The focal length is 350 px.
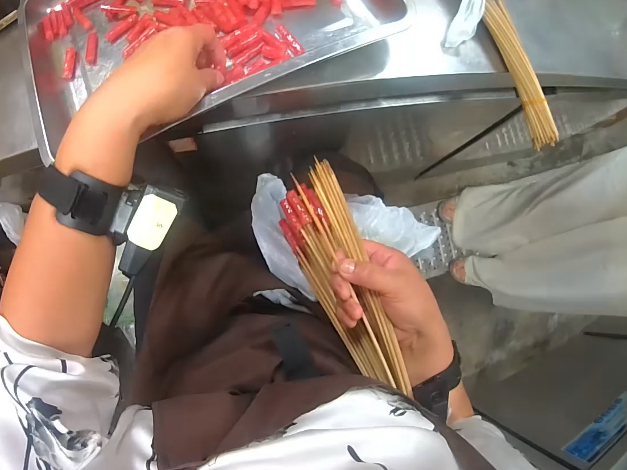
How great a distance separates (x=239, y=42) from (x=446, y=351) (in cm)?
36.6

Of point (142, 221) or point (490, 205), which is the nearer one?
point (142, 221)

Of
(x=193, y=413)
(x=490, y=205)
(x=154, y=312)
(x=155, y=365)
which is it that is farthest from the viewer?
(x=490, y=205)

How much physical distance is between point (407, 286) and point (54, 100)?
1.252ft

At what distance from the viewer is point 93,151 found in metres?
0.179

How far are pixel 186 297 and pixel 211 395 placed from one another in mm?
196

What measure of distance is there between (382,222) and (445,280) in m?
0.838

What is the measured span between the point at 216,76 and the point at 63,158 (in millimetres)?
153

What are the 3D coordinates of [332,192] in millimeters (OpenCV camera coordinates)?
(19, -40, 328)

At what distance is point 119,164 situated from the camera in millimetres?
193

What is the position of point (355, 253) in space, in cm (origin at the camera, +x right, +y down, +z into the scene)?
(3.8, 1.7, 32.2)

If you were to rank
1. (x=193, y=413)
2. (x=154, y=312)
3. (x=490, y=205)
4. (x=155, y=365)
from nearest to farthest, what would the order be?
(x=193, y=413) < (x=155, y=365) < (x=154, y=312) < (x=490, y=205)

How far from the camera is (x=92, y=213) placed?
18.7 centimetres

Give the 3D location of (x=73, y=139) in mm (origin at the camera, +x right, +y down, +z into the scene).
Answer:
(-151, -60, 179)

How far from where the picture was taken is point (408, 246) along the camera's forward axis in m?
0.446

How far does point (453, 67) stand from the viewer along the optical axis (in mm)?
343

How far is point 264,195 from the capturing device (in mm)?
451

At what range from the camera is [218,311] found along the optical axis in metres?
0.405

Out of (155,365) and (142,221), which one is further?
(155,365)

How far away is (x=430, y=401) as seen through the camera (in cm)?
28.6

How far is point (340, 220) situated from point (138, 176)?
1.183 feet

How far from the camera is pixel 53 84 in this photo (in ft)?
0.856
